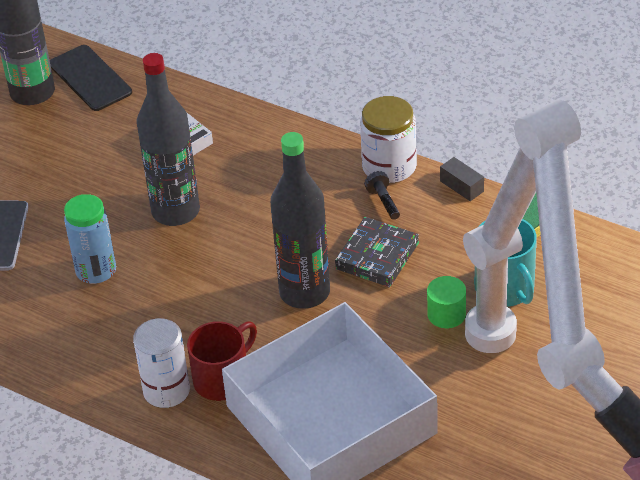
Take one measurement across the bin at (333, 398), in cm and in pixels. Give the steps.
Real size ≈ 22.4 cm
Opposite edges: (259, 442), (400, 359)
Size in pixels = √((400 − 259)² + (442 − 359)²) = 164 px
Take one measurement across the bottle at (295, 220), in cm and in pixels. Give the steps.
Real size ≈ 7.3 cm
Opposite edges: (272, 222), (324, 218)
Size in pixels = √((324 − 272)² + (222 − 218)²) = 52 px
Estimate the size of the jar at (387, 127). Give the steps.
Real size ≈ 13.4 cm
Opposite edges: (387, 96), (389, 182)
Size in pixels = √((389 − 387)² + (182 − 96)²) = 86 px
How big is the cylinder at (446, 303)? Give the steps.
Real size ≈ 7.3 cm
Opposite edges: (446, 276), (446, 327)
Size in pixels = 327 − 276 = 51 px
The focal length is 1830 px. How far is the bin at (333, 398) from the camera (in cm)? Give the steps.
Distance from the camera = focal length × real size ÷ size in pixels = 1830 × 22.4 ÷ 164 = 250.0 cm
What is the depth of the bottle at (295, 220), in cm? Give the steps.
Distance from the camera = focal length × real size ÷ size in pixels = 1830 × 7.3 ÷ 52 = 256.9 cm
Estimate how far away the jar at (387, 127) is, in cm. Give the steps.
Distance from the camera = focal length × real size ÷ size in pixels = 1830 × 13.4 ÷ 86 = 285.1 cm
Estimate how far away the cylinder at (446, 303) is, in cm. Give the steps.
Distance from the camera = focal length × real size ÷ size in pixels = 1830 × 7.3 ÷ 51 = 261.9 cm
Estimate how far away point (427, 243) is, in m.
2.769
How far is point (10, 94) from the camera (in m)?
3.047
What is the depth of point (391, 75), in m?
4.245
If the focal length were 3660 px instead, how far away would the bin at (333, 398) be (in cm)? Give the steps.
Distance from the camera = focal length × real size ÷ size in pixels = 3660 × 22.4 ÷ 164 = 499.9 cm
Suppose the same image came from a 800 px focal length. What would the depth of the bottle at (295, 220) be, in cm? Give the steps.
Distance from the camera = focal length × real size ÷ size in pixels = 800 × 7.3 ÷ 52 = 112.3 cm
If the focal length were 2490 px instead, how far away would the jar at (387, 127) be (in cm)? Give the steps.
Distance from the camera = focal length × real size ÷ size in pixels = 2490 × 13.4 ÷ 86 = 388.0 cm
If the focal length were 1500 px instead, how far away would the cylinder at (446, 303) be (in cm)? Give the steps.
Distance from the camera = focal length × real size ÷ size in pixels = 1500 × 7.3 ÷ 51 = 214.7 cm
